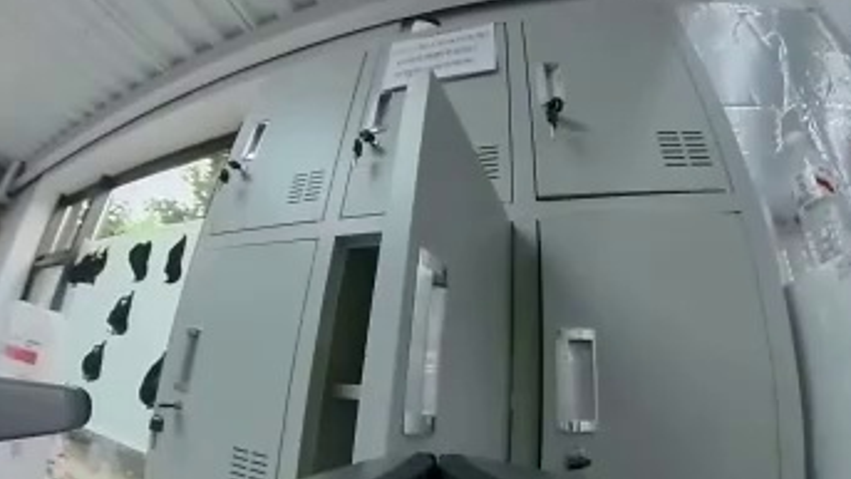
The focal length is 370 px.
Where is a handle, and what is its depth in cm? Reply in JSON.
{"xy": [576, 341], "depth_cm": 39.0}
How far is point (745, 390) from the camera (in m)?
0.32
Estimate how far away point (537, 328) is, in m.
0.41
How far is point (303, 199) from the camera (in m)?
0.59
